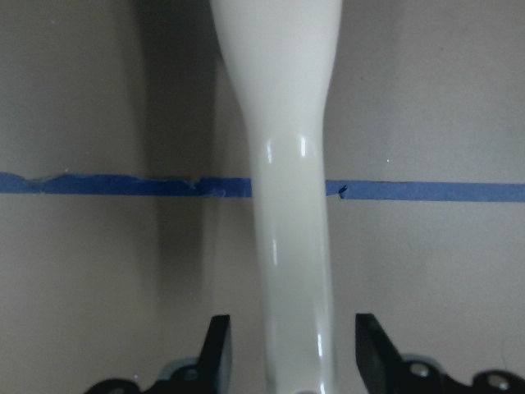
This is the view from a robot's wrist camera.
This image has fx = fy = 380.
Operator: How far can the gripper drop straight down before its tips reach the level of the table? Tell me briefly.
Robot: To bring its tips level with the table, the hand must descend 43 mm.
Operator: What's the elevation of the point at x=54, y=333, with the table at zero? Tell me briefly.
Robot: Measured up from the table, the point at x=54, y=333 is at 0 mm.
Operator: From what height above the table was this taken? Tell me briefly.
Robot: The camera is 169 mm above the table.
